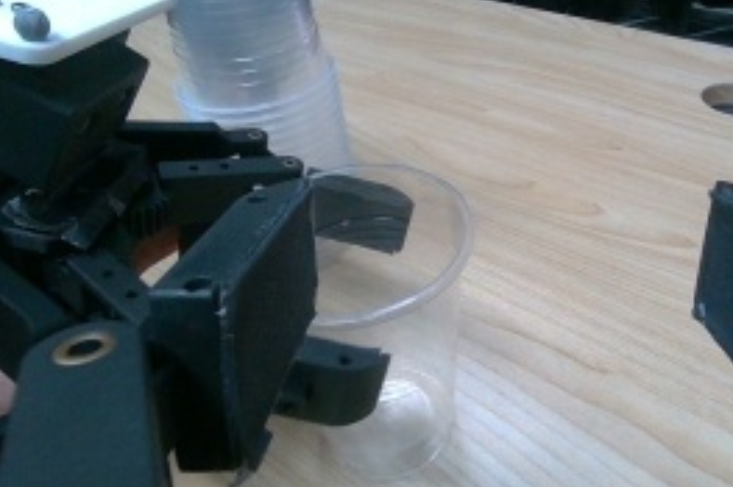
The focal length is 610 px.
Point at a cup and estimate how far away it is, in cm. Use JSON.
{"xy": [405, 321], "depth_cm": 16.7}
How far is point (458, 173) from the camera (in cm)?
36.1
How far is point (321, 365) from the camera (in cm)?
14.6
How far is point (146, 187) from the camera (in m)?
0.193
